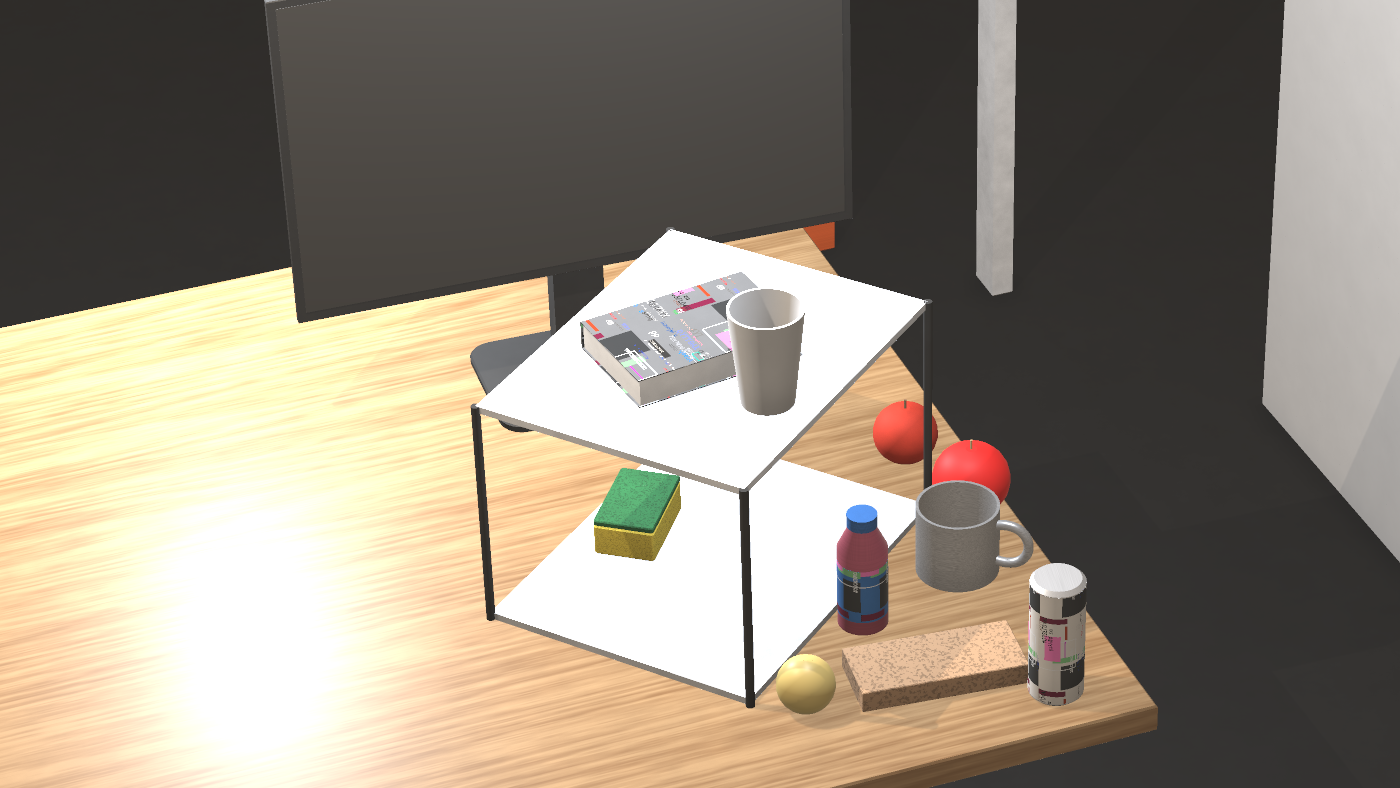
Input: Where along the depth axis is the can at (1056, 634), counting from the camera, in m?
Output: 3.75
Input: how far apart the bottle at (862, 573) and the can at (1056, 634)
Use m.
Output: 0.21
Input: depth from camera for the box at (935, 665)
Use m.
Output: 3.83
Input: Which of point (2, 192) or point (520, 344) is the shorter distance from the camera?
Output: point (520, 344)
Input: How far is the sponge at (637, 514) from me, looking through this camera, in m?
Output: 4.00
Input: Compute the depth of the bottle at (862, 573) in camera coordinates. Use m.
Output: 3.86
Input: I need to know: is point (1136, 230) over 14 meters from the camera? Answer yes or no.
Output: no
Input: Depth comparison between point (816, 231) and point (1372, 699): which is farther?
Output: point (816, 231)
